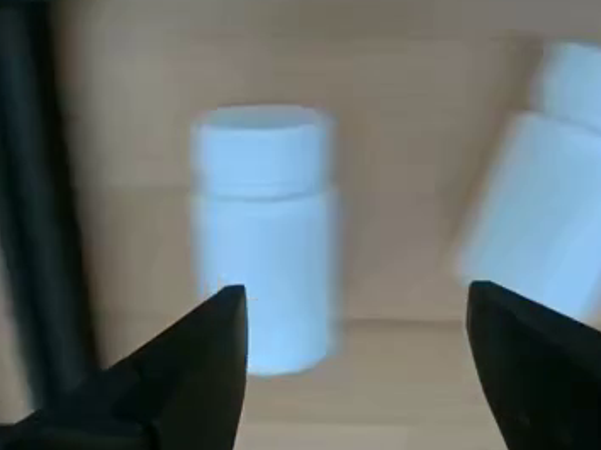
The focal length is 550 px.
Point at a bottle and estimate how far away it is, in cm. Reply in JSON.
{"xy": [579, 175], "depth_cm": 13.7}
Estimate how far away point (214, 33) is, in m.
0.151
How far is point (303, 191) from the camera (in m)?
0.153
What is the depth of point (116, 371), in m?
0.071
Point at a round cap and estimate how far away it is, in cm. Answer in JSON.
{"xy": [262, 145], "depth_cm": 14.7}
